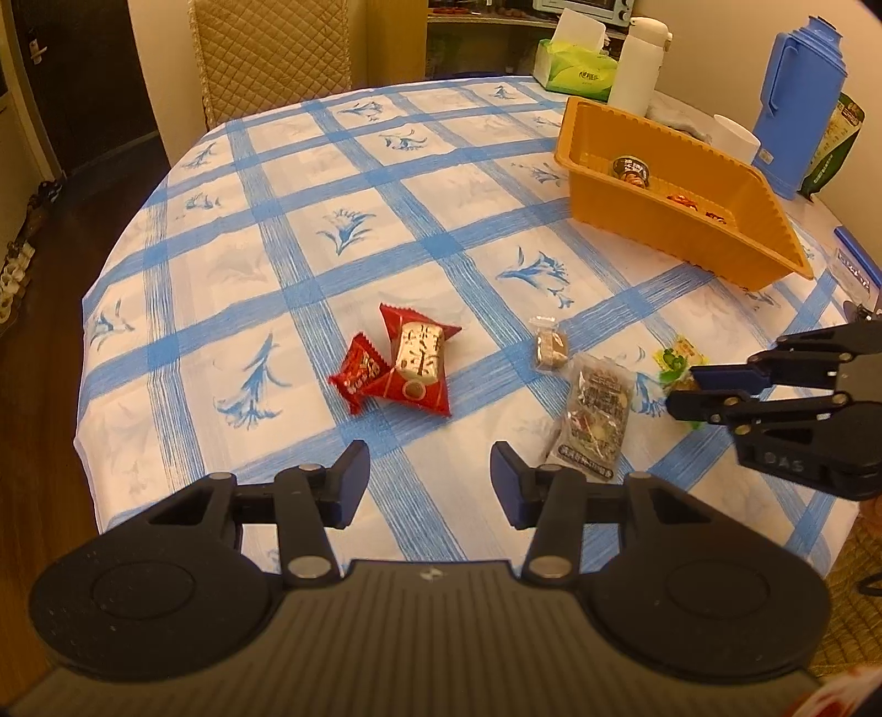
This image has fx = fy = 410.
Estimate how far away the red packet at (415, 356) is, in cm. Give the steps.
Actual size ~ 5.3 cm
Edges: (405, 404), (424, 316)
Size in the image = sqrt((424 - 405)**2 + (404 - 316)**2) = 90 px
Distance = focal length * actual size / size in the image = 410 * 5.3 / 90 = 24.1 cm
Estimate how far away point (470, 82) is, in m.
0.574
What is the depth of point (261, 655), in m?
0.039
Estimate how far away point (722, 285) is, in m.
0.322
